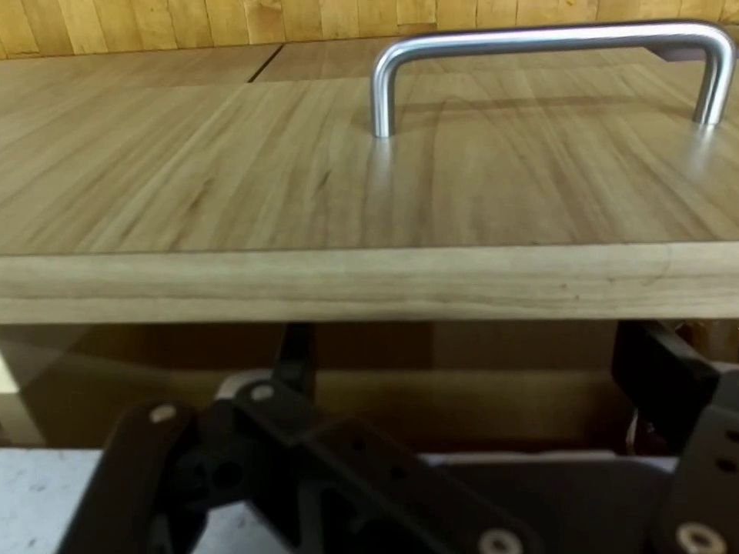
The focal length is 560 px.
How far into the scene is the surface at [432, 422], counting from the camera? Measure in cm.
29.6cm
Can you tell if the surface at [378, 133] is more than 10cm away from the camera? Answer yes or no.
Yes
Please tell me whether the surface at [671, 248] or the surface at [449, 180] is farther from the camera.
The surface at [449, 180]
Looking at this photo, what's the depth of the metal handle at [551, 35]? Measure in cm.
16.1cm
